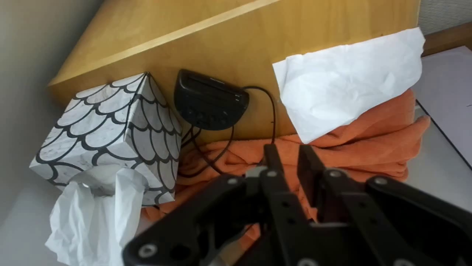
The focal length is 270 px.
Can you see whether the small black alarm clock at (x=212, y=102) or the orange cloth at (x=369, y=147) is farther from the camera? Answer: orange cloth
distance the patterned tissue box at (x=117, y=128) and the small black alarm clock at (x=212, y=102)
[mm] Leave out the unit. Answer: 118
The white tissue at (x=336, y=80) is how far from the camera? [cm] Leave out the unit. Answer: 36.3
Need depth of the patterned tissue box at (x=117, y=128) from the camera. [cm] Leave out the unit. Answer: 28.0
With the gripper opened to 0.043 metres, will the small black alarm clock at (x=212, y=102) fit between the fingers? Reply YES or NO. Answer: NO.
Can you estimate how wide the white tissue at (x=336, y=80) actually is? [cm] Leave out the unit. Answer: 9.3
